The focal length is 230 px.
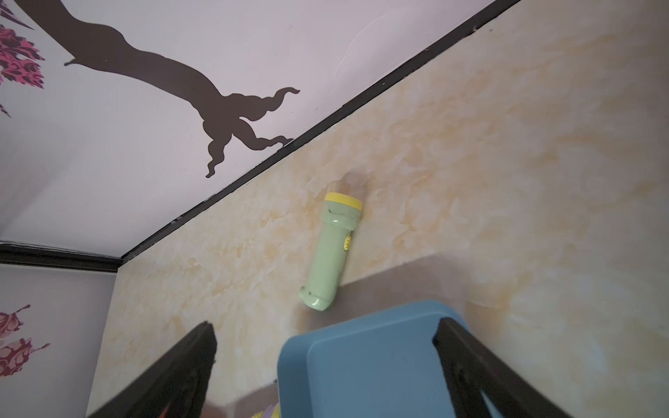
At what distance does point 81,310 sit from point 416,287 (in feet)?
2.683

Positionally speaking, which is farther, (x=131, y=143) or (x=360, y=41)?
(x=131, y=143)

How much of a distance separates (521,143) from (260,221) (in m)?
0.350

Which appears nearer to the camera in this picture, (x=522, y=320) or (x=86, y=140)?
(x=522, y=320)

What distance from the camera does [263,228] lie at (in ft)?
1.253

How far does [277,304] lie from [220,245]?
182mm

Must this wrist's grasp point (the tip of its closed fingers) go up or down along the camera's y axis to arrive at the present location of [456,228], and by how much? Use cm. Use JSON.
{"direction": "up", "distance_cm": 2.7}

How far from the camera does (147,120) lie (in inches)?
13.65

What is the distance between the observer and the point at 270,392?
28.1cm

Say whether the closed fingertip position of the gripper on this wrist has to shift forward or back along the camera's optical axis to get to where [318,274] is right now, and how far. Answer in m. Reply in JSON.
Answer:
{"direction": "forward", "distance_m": 0.166}

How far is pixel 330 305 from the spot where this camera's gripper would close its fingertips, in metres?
0.189

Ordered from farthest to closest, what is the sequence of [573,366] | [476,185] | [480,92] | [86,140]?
[86,140] → [480,92] → [476,185] → [573,366]

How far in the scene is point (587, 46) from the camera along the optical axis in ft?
0.714

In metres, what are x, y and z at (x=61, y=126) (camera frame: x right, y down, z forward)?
(-0.378, -0.102, 0.333)

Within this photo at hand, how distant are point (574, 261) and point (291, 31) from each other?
35.3cm

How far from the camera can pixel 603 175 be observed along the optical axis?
0.606 ft

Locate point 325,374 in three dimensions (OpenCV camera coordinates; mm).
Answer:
(-2, 168, 246)

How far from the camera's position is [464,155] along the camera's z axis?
0.807ft

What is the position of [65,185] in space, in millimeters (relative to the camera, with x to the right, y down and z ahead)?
(-466, -29, 417)

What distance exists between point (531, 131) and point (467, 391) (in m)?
0.237

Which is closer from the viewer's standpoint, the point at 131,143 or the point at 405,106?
the point at 405,106

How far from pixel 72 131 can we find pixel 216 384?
0.400 meters

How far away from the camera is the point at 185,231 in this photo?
20.47 inches

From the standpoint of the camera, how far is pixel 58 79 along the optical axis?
28.6cm

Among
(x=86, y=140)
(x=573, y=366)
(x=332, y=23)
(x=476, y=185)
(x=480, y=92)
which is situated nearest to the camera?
(x=573, y=366)

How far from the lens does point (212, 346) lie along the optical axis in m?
0.095

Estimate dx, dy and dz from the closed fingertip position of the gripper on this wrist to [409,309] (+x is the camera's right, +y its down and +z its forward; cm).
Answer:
(6.8, 3.2, 9.9)
